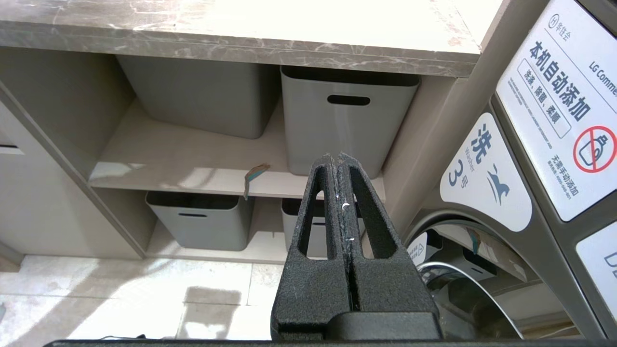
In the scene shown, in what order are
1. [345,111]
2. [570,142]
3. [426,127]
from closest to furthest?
[570,142]
[426,127]
[345,111]

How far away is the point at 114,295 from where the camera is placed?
1.009 metres

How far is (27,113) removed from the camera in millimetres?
570

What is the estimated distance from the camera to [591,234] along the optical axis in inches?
8.60

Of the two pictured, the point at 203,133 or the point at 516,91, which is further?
the point at 203,133

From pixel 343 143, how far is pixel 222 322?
709 mm

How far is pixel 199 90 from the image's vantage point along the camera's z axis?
2.422ft

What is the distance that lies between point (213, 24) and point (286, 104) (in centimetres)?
22.6

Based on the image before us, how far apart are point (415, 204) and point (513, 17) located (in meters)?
0.401

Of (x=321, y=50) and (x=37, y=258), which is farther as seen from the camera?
(x=37, y=258)

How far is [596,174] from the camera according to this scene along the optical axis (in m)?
0.219

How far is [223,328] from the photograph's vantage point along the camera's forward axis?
97.5 cm

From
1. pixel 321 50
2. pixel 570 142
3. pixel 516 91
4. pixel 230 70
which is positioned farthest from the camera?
pixel 230 70

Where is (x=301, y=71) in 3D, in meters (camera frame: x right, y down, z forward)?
(-0.016, -0.189, 0.583)

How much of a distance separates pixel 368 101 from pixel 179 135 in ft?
1.765

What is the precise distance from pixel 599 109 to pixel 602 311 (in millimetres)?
140

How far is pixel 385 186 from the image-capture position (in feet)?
2.510

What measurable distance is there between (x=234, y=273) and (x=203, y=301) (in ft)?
0.436

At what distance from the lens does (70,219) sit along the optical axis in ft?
2.804

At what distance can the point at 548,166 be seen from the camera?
0.859ft

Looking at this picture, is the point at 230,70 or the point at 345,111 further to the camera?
the point at 230,70

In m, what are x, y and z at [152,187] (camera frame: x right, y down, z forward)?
(-0.383, 0.036, 0.756)

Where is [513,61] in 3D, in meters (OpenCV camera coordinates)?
(0.211, -0.115, 0.323)
